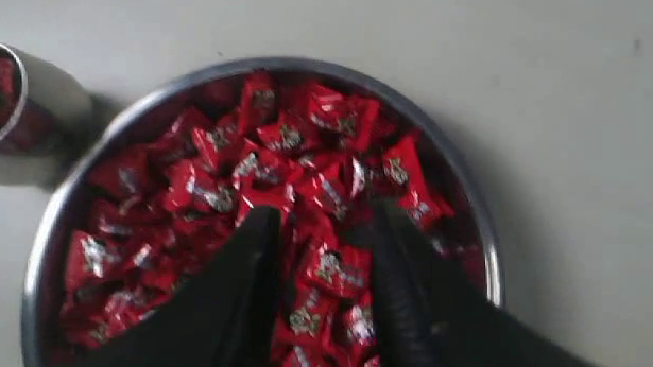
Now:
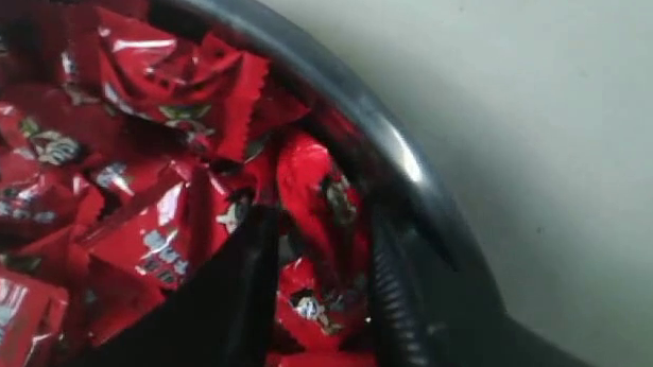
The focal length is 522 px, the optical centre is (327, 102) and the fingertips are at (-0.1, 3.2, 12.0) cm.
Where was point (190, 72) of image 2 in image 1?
[347, 107]
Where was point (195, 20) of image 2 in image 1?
[350, 87]
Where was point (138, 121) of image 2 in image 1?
[324, 131]
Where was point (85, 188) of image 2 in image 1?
[294, 166]
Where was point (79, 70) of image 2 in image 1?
[300, 110]
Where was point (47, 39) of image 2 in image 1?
[288, 100]
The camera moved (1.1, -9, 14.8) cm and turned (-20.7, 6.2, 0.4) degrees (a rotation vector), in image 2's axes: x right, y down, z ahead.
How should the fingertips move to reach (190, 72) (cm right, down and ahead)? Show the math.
Match in image 1: (347, 107)
Lens distortion: small
Without the rotation = (347, 107) rotated by (20.7, -6.2, -0.4) degrees = (289, -90)
Shift in y = -90 - 72 = -162 px
Pixels from centre = -90 - 102 = -192 px
Depth = (focal length · move down - pixels from centre · move ahead) / shift = (522 · (-9) - (-192) · 14.8) / (-162) = (-4698 - (-2841.6)) / (-162) = -1856.4 / (-162) = 11.5 cm
Right of the camera = (x - centre x) · depth / focal length = (190 - 327) · 11.5 / 522 = -3.0 cm
Down from the camera = (y - centre y) · depth / focal length = (72 - 102) · 11.5 / 522 = -0.7 cm
From the fingertips = (right, down, depth) - fingertips = (-3.0, -0.7, 11.5) - (-0.1, 3.2, 12.0) = (-2.9, -3.9, -0.5) cm
Between the fingers? no
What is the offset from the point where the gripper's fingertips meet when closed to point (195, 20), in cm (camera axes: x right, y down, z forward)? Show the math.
Match in image 1: (350, 87)
Lens distortion: small
Without the rotation = (350, 87) rotated by (20.7, -6.2, -0.4) degrees = (292, -113)
Shift in y = -113 - 20 = -133 px
Pixels from centre = -113 - 102 = -215 px
Depth = (focal length · move down - pixels from centre · move ahead) / shift = (522 · (-9) - (-215) · 14.8) / (-133) = (-4698 - (-3182)) / (-133) = -1516 / (-133) = 11.4 cm
Right of the camera = (x - centre x) · depth / focal length = (195 - 327) · 11.4 / 522 = -2.9 cm
Down from the camera = (y - centre y) · depth / focal length = (20 - 102) · 11.4 / 522 = -1.8 cm
From the fingertips = (right, down, depth) - fingertips = (-2.9, -1.8, 11.4) - (-0.1, 3.2, 12.0) = (-2.8, -5.0, -0.6) cm
Between the fingers? no
